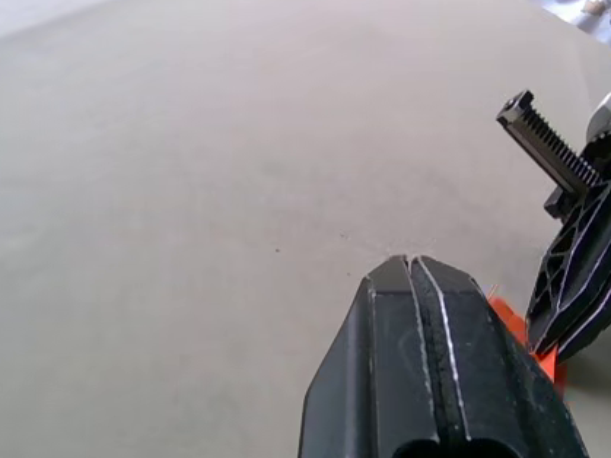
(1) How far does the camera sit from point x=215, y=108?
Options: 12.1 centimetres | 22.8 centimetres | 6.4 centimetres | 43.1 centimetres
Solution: 22.8 centimetres
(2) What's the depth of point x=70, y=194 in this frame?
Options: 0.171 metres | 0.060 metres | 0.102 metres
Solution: 0.171 metres
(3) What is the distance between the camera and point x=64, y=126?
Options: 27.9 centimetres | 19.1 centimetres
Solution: 19.1 centimetres
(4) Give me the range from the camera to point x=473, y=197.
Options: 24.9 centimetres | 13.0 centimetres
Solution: 24.9 centimetres
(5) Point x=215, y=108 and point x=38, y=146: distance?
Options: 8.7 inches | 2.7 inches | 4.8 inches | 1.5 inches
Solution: 2.7 inches
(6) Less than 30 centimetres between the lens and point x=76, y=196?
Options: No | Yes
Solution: Yes
